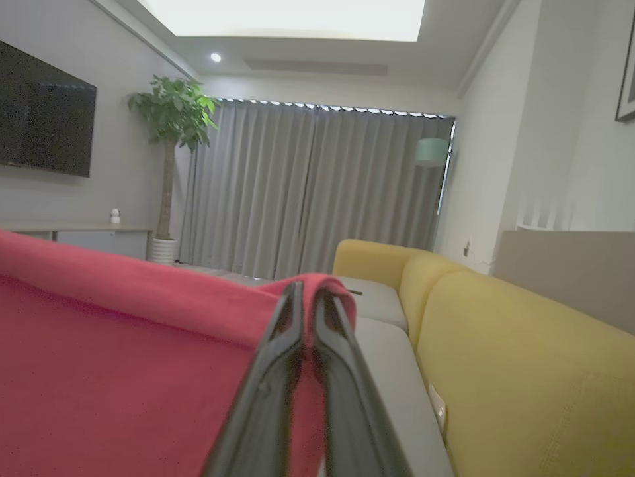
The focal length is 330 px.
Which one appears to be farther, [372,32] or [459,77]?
[459,77]

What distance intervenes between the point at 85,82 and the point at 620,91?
3.213 meters

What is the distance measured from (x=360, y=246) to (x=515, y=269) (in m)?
1.587

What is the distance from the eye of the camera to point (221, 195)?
4078mm

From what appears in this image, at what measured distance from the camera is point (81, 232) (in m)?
2.273

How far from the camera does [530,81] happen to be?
1.658m

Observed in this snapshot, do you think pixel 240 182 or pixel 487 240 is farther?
pixel 240 182

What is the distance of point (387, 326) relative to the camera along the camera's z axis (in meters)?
1.515

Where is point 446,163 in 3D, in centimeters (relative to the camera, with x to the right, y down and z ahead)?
(123.1, -71.1, 320.9)

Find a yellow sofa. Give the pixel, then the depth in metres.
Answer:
(544,344), 0.564 metres

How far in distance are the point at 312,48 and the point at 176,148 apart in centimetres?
176.1

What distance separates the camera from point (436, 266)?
171.9 centimetres

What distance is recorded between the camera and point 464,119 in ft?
10.276

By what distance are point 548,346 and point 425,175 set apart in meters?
3.315

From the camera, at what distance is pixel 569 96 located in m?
1.622

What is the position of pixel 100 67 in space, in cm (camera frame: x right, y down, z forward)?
(-178.2, -140.6, 267.2)

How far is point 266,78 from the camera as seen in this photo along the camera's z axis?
3.924 m

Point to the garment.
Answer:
(47, 358)

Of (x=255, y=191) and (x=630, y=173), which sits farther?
(x=255, y=191)
